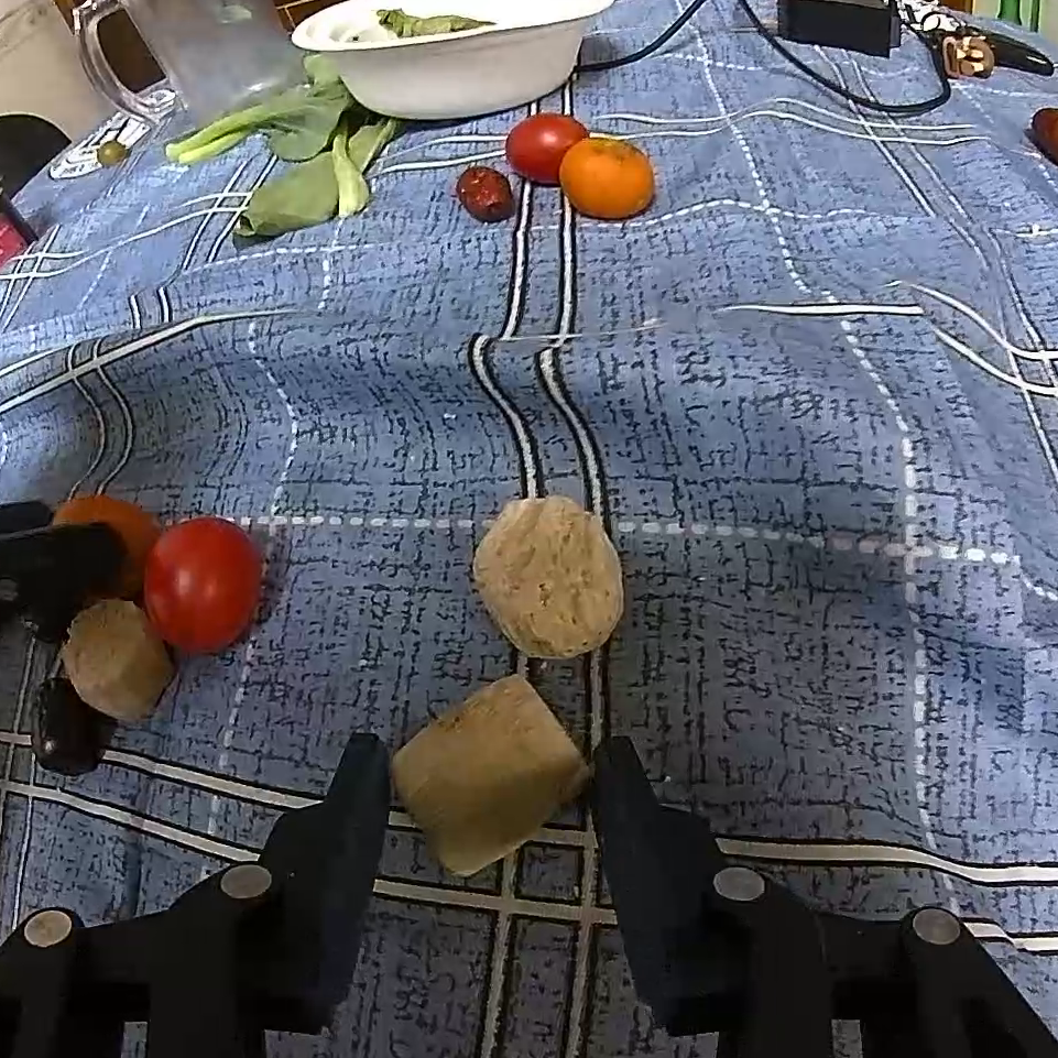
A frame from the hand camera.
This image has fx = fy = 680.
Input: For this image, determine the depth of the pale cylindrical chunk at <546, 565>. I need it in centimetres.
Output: 12.9 centimetres
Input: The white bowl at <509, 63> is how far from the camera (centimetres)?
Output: 22.2 centimetres
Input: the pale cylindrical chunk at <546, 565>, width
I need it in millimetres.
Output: 27 millimetres
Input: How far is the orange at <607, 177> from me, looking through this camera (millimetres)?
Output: 191 millimetres
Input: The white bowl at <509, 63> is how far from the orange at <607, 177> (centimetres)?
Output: 9.3 centimetres
